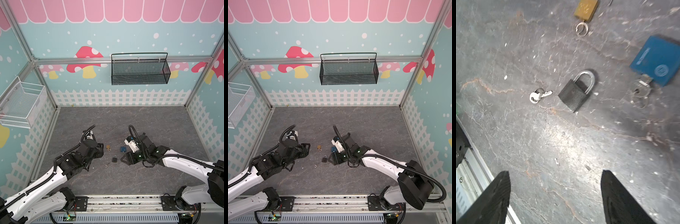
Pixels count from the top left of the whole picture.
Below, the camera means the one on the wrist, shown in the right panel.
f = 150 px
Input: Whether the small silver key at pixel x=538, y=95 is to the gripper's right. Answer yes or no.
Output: No
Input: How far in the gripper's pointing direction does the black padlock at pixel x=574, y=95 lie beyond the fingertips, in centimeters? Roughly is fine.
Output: 11 centimeters
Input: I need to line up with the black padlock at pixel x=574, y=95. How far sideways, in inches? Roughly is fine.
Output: Right: 1 inch
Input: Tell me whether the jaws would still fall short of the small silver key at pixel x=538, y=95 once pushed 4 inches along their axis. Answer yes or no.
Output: Yes
